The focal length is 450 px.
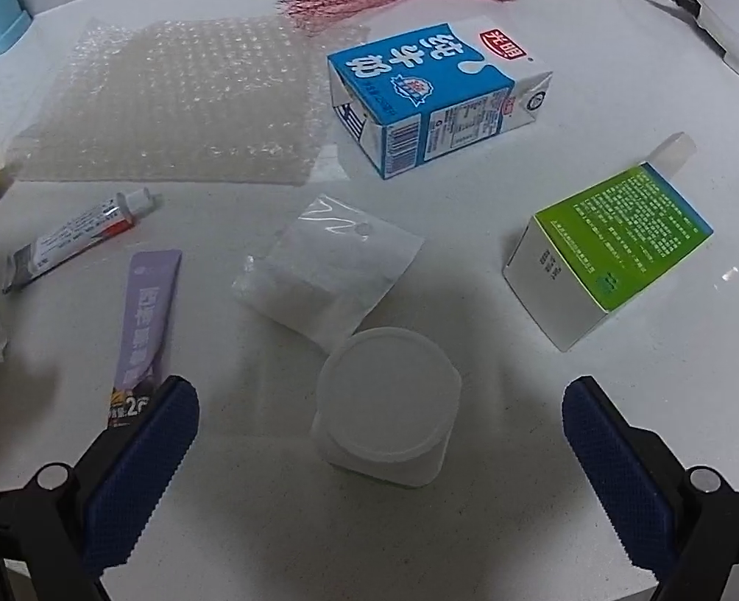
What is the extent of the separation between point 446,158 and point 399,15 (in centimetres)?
16.1

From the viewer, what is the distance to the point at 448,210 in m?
0.219

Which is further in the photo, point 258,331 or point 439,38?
point 439,38

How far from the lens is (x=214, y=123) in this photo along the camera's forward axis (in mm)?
250

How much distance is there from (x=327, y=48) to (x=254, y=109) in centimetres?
7.6

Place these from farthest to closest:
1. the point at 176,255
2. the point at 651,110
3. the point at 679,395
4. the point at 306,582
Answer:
the point at 651,110 → the point at 176,255 → the point at 679,395 → the point at 306,582

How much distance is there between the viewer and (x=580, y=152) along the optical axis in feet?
0.772

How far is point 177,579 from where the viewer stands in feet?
0.483

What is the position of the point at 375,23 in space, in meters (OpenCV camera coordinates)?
(0.003, -0.207, 0.297)

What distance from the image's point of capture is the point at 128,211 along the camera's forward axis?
219 millimetres

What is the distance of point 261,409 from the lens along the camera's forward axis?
0.587 feet

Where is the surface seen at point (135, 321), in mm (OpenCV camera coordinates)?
(-110, 12, 194)

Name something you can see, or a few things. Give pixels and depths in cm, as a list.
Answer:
- white jar [385,415]: 11.2 cm
- purple sachet [146,334]: 19.0 cm

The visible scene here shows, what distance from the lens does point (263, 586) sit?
14.7 cm

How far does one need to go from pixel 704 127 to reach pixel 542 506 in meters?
0.288

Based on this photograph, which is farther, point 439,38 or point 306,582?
point 439,38

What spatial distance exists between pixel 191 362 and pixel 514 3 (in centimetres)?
37.0

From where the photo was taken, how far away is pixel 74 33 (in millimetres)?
334
